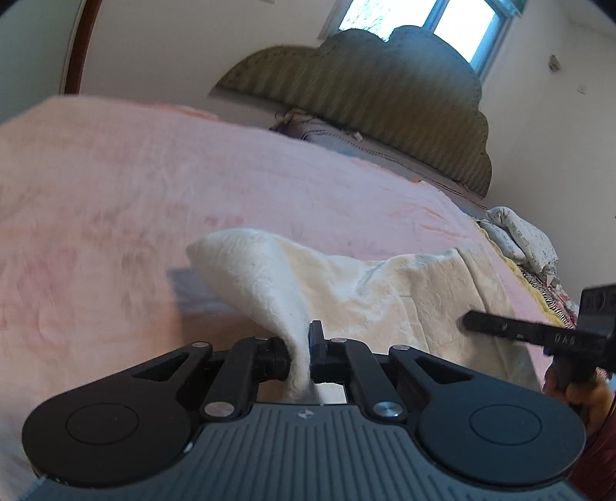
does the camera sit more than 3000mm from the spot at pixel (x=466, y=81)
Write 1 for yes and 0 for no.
0
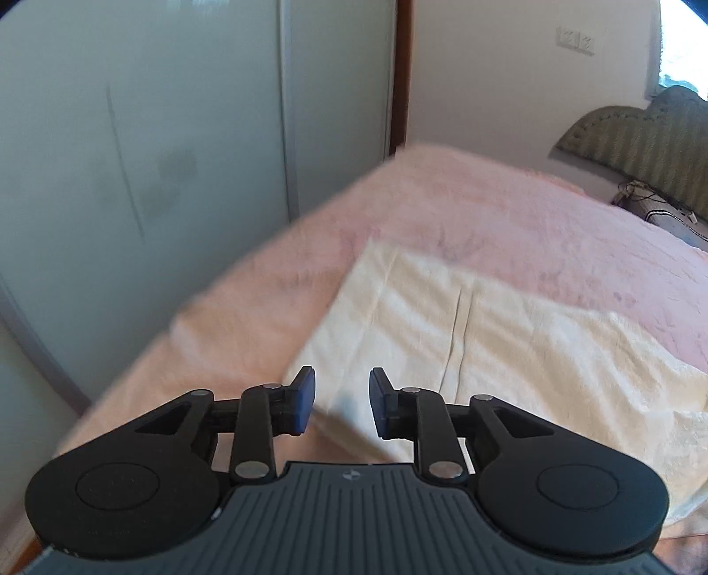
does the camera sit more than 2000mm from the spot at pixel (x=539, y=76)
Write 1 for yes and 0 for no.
0
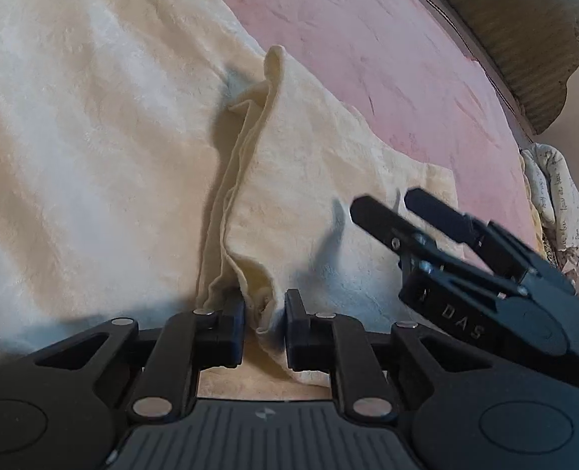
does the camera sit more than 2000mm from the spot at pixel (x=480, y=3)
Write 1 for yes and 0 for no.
0
